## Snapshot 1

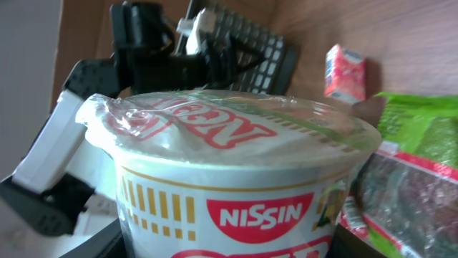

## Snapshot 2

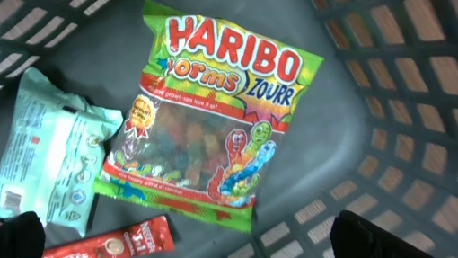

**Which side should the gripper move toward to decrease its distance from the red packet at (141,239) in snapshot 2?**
left

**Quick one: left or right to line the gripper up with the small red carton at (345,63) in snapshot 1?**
right

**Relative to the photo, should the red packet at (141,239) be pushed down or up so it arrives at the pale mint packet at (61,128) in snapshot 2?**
up

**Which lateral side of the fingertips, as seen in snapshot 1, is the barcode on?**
right

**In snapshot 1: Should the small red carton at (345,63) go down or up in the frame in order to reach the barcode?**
down

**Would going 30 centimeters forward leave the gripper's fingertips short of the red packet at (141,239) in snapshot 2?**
no

